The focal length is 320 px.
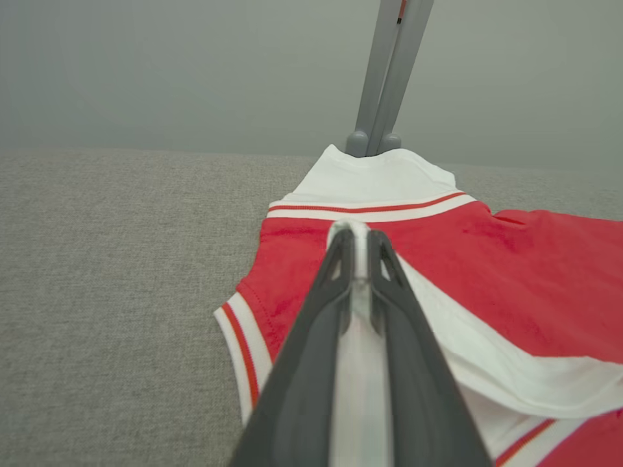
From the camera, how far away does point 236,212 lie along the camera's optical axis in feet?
0.72

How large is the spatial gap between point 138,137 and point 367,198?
0.48 metres

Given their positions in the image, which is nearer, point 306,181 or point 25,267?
point 25,267

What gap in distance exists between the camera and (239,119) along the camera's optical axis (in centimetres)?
54.4

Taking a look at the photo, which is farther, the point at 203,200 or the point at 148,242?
the point at 203,200

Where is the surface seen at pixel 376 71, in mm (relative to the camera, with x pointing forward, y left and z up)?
(496, -105, 265)

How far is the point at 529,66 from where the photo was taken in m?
0.50

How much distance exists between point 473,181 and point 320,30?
0.33 m

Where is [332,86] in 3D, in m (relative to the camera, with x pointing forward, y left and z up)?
(0.511, -0.034, 0.243)

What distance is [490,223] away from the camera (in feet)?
0.72

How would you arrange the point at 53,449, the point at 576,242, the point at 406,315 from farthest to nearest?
the point at 576,242, the point at 53,449, the point at 406,315

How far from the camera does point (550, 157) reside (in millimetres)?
645

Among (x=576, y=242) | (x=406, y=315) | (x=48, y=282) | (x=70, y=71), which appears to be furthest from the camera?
(x=70, y=71)

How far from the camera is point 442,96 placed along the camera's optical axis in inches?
20.98

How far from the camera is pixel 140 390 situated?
0.14 m

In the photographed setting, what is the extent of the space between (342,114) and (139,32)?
316 mm

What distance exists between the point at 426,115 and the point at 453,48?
0.387 ft

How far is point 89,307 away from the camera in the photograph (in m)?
0.16

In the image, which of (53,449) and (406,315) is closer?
(406,315)

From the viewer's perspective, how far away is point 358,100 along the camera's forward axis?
0.53 m

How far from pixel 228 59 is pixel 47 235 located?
383 mm

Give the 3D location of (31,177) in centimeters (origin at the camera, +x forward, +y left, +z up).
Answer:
(23.5, 19.5, 3.9)

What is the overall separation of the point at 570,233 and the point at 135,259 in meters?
0.30
